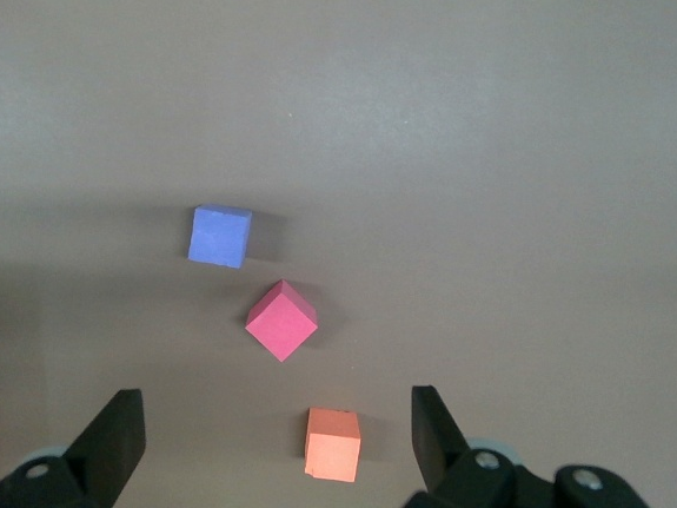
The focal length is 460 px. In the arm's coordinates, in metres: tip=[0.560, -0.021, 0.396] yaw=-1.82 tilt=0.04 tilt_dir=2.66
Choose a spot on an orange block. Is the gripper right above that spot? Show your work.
Orange block: pixel (333, 436)
Where the gripper would land: (299, 226)
Offset right in the picture ≈ 0.039 m
Offset up in the picture ≈ -0.247 m
Picture right, in the arm's axes = (cos(yaw), sin(yaw)) = (cos(-1.82), sin(-1.82)) = (-0.247, -0.969)
Picture up, in the arm's axes = (-sin(yaw), cos(yaw)) = (0.969, -0.247)
Move = offset right × picture right + offset up × picture up = 0.039 × (-0.247, -0.969) + (-0.247) × (0.969, -0.247) = (-0.249, 0.023) m
Goal = tip + move = (0.560, -0.021) + (-0.249, 0.023) = (0.311, 0.002) m
Distance to move = √((-0.249)² + 0.023²) = 0.250 m
Lined up (within 0.02 m)? 0.250 ≥ 0.02, so no
